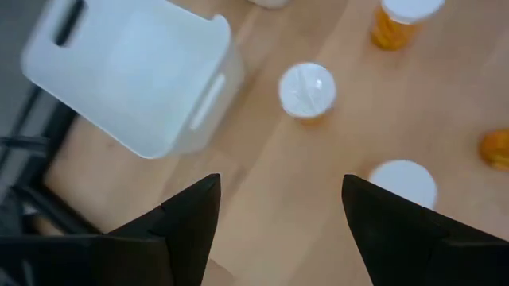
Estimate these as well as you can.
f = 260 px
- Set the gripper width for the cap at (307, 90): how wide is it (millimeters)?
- 45 mm
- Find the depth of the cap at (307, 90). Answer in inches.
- 8.0 in
